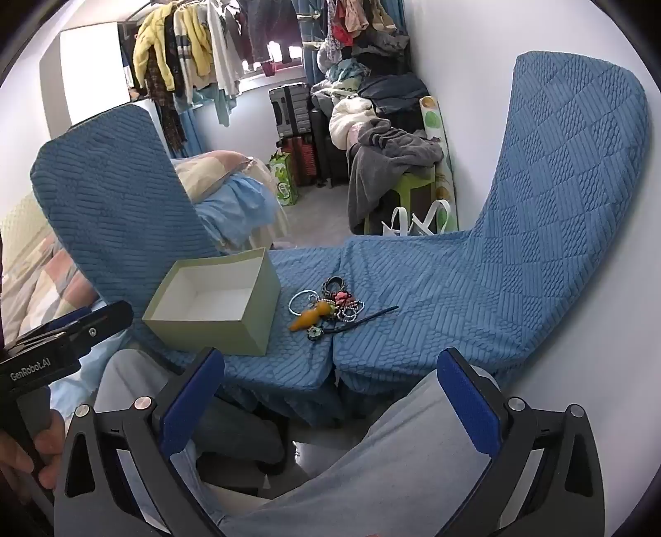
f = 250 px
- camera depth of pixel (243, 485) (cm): 54
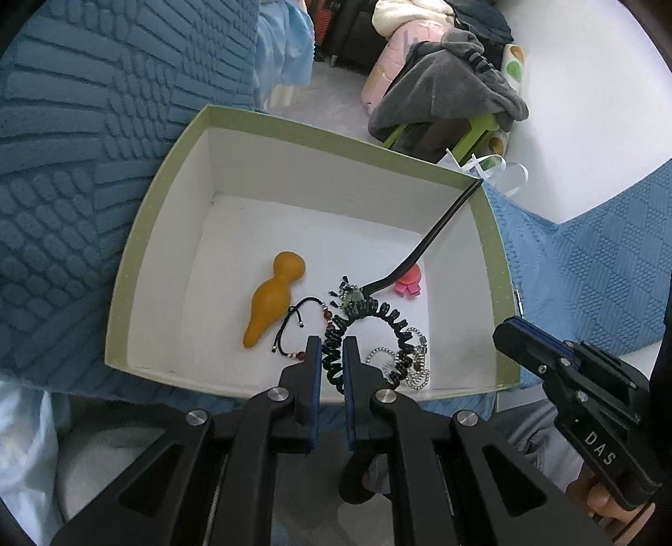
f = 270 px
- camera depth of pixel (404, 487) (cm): 4
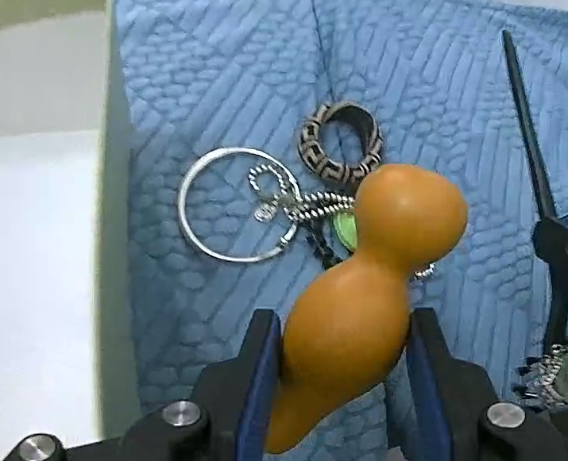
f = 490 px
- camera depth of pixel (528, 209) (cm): 30
